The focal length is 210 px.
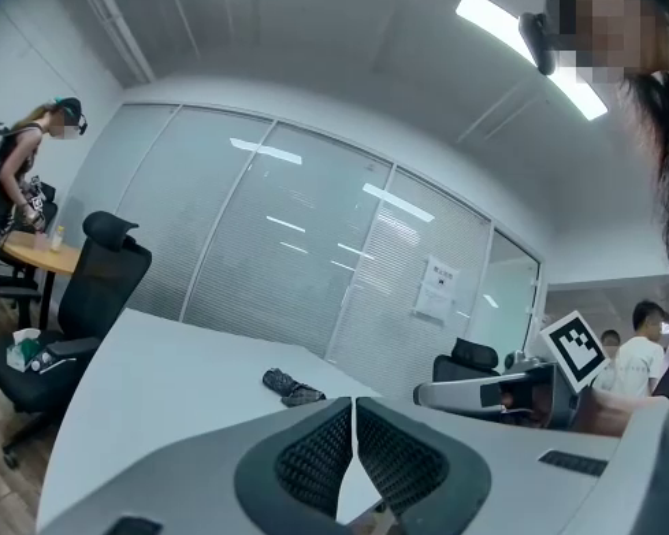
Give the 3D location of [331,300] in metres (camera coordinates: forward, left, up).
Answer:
(1.391, 0.020, -0.223)

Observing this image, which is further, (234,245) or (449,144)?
(449,144)

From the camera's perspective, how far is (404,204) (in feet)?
5.162

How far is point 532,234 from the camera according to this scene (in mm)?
1752

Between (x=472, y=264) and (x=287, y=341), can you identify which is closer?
(x=287, y=341)

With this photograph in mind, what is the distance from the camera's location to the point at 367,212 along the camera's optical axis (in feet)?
5.005

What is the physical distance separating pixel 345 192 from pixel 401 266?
0.693 meters

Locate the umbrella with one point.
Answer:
(294, 389)

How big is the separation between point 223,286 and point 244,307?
0.202m

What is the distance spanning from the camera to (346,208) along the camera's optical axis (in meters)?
1.511

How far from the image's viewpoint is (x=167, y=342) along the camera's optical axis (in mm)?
557

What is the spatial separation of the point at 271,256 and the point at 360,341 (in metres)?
0.848

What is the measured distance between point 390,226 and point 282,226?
0.786 meters

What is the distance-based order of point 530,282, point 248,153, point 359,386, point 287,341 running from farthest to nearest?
point 530,282, point 248,153, point 287,341, point 359,386

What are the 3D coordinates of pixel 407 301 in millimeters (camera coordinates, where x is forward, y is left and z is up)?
(1446, -535, -246)

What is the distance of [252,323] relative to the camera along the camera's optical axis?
4.287ft

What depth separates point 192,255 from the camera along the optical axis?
52.45 inches

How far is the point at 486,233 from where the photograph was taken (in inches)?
64.87
